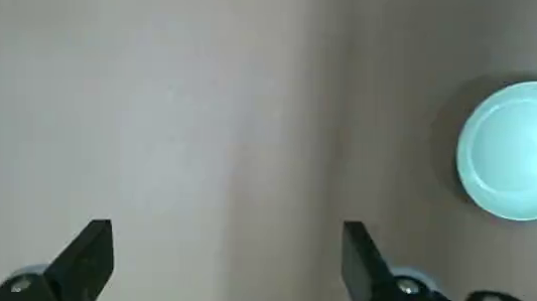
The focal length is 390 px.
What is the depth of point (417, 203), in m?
0.578
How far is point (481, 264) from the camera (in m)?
0.592
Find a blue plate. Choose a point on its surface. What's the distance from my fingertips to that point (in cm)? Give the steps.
Where the fingertips would meet: at (229, 227), depth ≈ 15.6 cm
Blue plate: at (514, 147), depth ≈ 54.9 cm
Ahead = object depth - fingertip depth = 54.9 - 15.6 = 39.3 cm
Right of the fingertips ≈ 38.2 cm
Down from the fingertips ≈ 1.6 cm
Distance = √(ahead² + right² + down²) = √(39.3² + 38.2² + 1.6²) = 54.8 cm
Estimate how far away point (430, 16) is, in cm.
53.4
